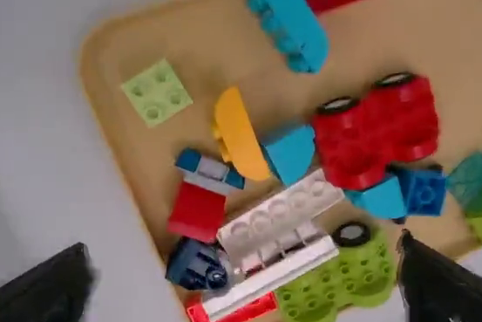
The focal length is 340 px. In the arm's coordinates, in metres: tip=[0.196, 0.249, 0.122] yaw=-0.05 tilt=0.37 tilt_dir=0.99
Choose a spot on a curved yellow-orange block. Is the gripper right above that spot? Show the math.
Curved yellow-orange block: pixel (239, 133)
Going straight down, the gripper lands at: (206, 158)
Gap right in the picture ~ 0.019 m
Gap up in the picture ~ 0.019 m
Picture right, in the arm's axes = (cos(yaw), sin(yaw)) = (cos(-0.05), sin(-0.05)) = (0.999, -0.050)
Picture up, in the arm's axes = (-sin(yaw), cos(yaw)) = (0.050, 0.999)
Move = gap right * picture right + gap up * picture up = 0.019 * (0.999, -0.050) + 0.019 * (0.050, 0.999) = (0.020, 0.018) m
New position = tip + move = (0.196, 0.249) + (0.020, 0.018) = (0.216, 0.267) m
Distance to move = sqrt(0.020**2 + 0.018**2) = 0.027 m
Lined up (within 0.02 m)? 0.027 >= 0.02, so no
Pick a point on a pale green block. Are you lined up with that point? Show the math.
Pale green block: pixel (157, 93)
Going straight down, the gripper lands at: (206, 158)
Gap right in the picture ~ -0.030 m
Gap up in the picture ~ 0.045 m
Picture right, in the arm's axes = (cos(yaw), sin(yaw)) = (cos(-0.05), sin(-0.05)) = (0.999, -0.050)
Picture up, in the arm's axes = (-sin(yaw), cos(yaw)) = (0.050, 0.999)
Move = gap right * picture right + gap up * picture up = -0.030 * (0.999, -0.050) + 0.045 * (0.050, 0.999) = (-0.028, 0.046) m
New position = tip + move = (0.196, 0.249) + (-0.028, 0.046) = (0.168, 0.295) m
Distance to move = sqrt((-0.028)**2 + 0.046**2) = 0.054 m
Lined up (within 0.02 m)? 0.054 >= 0.02, so no
